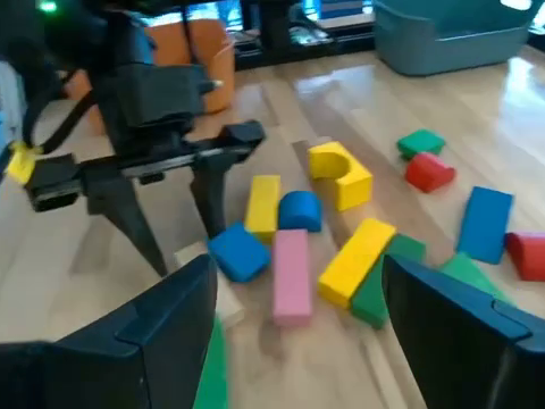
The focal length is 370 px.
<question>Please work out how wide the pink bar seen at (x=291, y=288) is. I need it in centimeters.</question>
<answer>Approximately 2.4 cm.</answer>
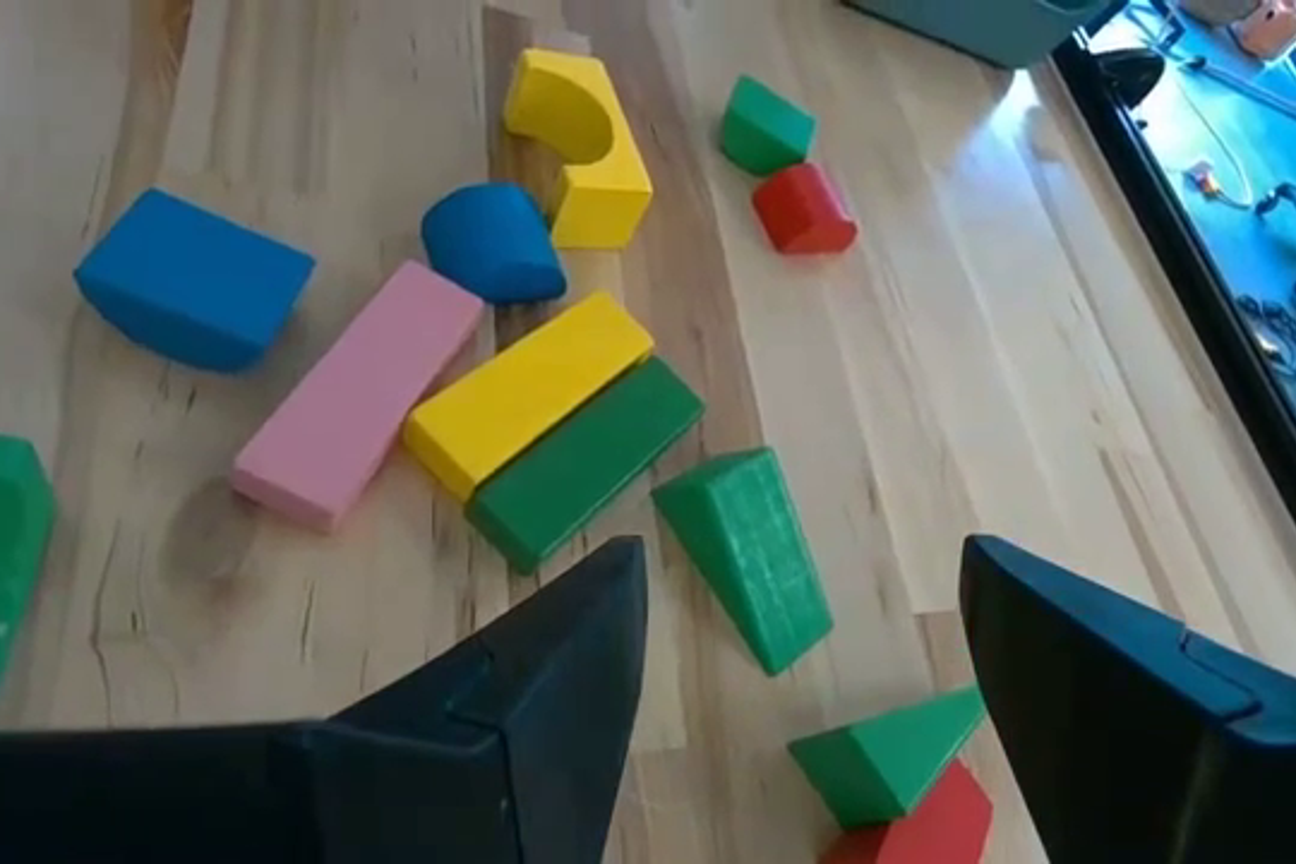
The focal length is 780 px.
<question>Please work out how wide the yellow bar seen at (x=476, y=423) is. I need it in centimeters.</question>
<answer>Approximately 2.4 cm.</answer>
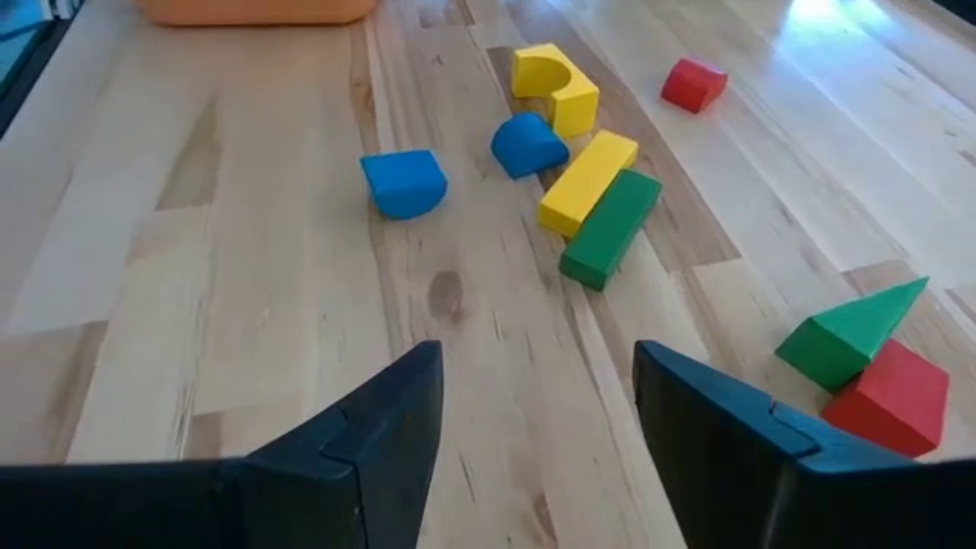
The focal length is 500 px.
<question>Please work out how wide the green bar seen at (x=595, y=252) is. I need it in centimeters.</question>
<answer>Approximately 2.4 cm.</answer>
